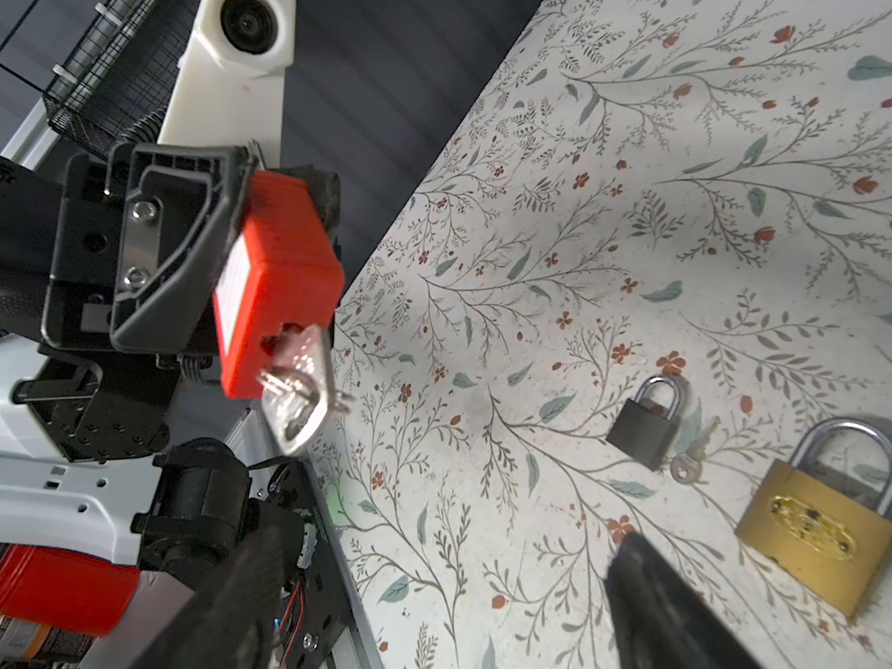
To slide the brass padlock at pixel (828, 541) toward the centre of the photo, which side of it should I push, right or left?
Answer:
right
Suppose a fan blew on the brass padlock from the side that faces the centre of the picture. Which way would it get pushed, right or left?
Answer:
right
